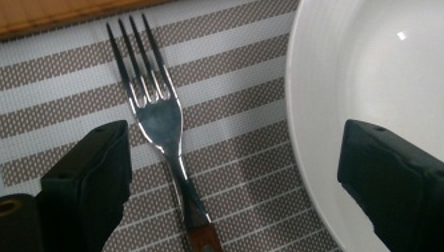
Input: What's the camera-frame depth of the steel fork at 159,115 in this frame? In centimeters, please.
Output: approximately 14.7 centimetres
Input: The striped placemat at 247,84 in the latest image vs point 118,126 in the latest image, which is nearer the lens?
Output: point 118,126 in the latest image
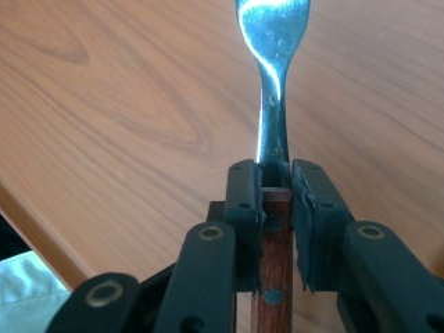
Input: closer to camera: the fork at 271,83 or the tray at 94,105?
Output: the fork
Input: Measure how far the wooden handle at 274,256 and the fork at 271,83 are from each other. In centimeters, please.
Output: approximately 5.2 centimetres
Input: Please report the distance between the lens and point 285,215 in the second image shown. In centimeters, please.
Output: approximately 8.8 centimetres
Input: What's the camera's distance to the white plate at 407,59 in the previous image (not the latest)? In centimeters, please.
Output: approximately 17.3 centimetres
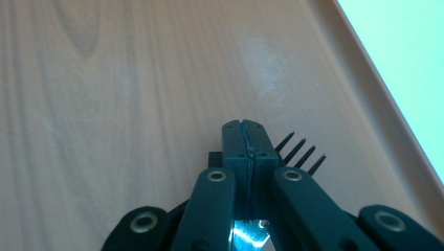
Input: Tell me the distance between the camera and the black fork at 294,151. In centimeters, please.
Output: approximately 11.7 centimetres
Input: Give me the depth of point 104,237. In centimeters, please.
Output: approximately 9.8 centimetres
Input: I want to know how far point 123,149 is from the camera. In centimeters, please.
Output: approximately 11.1 centimetres
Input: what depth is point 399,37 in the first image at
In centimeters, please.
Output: approximately 17.2 centimetres
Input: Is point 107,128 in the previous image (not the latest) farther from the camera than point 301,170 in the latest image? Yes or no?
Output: yes
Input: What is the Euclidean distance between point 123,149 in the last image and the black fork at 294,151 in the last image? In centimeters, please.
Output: approximately 8.6 centimetres
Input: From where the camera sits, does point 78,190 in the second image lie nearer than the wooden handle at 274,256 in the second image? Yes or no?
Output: no
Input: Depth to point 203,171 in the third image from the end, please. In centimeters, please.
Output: approximately 15.3 centimetres
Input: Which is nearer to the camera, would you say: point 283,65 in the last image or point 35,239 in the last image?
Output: point 35,239 in the last image
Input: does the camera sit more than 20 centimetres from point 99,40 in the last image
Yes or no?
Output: no
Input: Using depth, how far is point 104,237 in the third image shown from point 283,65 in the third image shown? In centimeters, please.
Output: approximately 12.8 centimetres
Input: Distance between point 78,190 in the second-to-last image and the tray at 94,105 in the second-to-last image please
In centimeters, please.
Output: approximately 5.6 centimetres
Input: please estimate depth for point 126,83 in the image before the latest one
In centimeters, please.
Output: approximately 18.7 centimetres
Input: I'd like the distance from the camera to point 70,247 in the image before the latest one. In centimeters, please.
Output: approximately 20.4 centimetres
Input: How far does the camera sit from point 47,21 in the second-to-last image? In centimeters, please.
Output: approximately 21.4 centimetres
